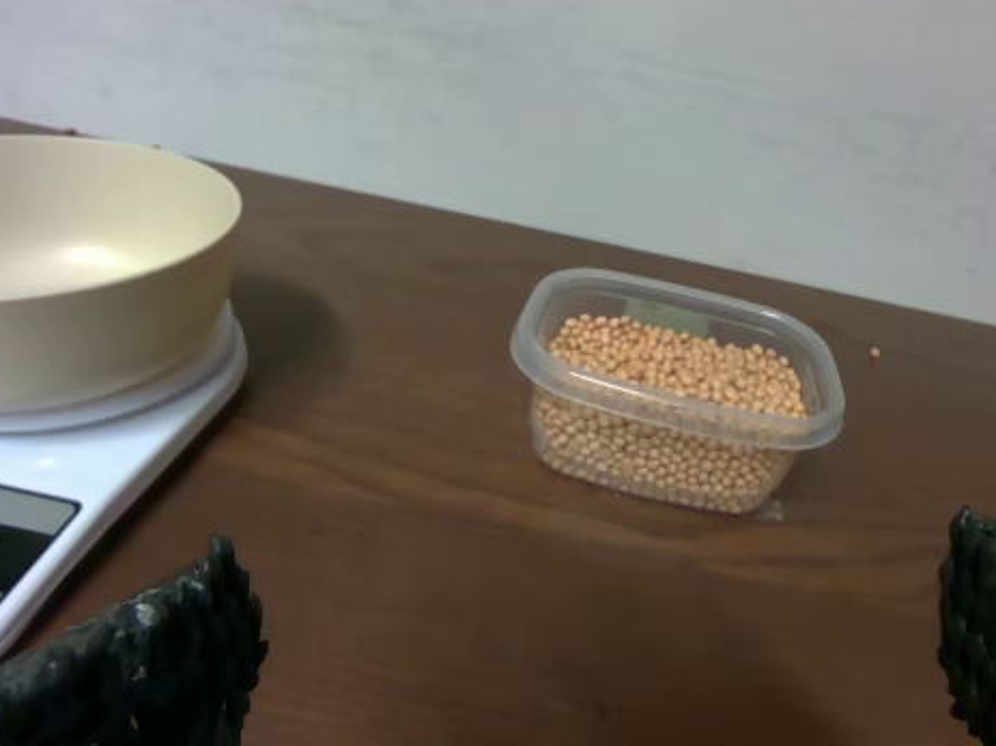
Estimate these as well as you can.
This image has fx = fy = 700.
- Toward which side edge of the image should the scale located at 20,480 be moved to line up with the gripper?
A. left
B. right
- B
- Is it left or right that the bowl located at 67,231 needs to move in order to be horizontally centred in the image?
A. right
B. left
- A
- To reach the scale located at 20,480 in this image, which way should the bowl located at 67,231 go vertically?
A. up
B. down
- B
